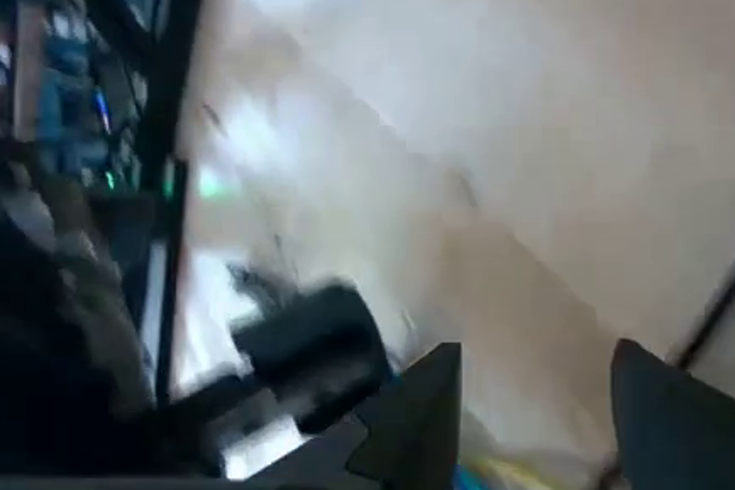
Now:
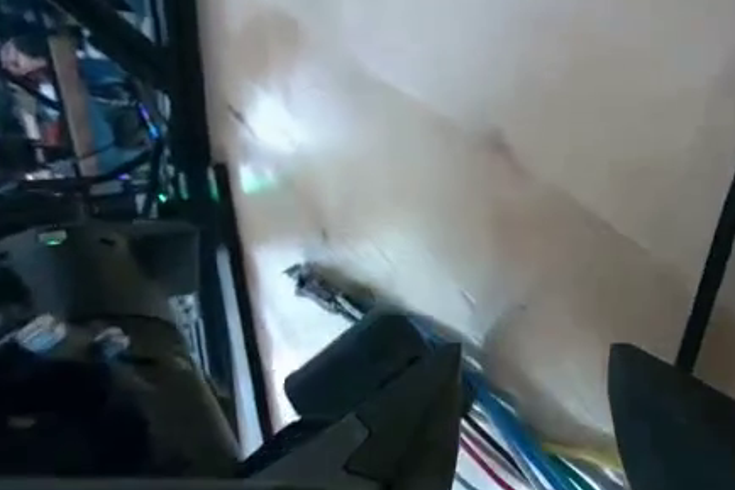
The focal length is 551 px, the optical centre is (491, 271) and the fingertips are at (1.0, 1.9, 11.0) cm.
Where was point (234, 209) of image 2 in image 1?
[184, 206]
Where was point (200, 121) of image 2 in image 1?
[173, 113]
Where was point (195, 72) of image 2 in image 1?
[181, 66]
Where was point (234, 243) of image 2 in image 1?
[175, 239]
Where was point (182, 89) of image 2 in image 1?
[163, 78]
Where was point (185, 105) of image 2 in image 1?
[163, 94]
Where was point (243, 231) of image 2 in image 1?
[187, 229]
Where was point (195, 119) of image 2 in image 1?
[169, 110]
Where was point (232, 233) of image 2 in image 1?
[176, 229]
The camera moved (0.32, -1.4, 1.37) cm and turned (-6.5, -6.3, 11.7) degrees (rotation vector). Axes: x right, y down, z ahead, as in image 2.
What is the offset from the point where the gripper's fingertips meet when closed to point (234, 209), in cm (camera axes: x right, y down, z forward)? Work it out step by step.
In image 1: (184, 206)
Lens distortion: small
With the camera's turn undone = (184, 206) rotated by (6.5, 6.3, -11.7) degrees = (243, 203)
Shift in x = 243 − 234 = 9 px, too small to triangulate
Depth by eye ≈ 29.5 cm
Right of the camera ≈ -13.9 cm
Down from the camera ≈ -3.4 cm
Offset = (right, down, depth) − fingertips = (-13.9, -3.4, 29.5) − (1.0, 1.9, 11.0) = (-14.9, -5.3, 18.5) cm
Between the fingers? no
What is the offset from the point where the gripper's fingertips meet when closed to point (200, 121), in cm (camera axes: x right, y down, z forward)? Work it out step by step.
In image 1: (173, 113)
Lens distortion: too large to triangulate
Depth by eye ≈ 29.0 cm
Right of the camera ≈ -15.5 cm
Down from the camera ≈ -8.0 cm
Offset = (right, down, depth) − fingertips = (-15.5, -8.0, 29.0) − (1.0, 1.9, 11.0) = (-16.5, -9.9, 18.0) cm
Between the fingers? no
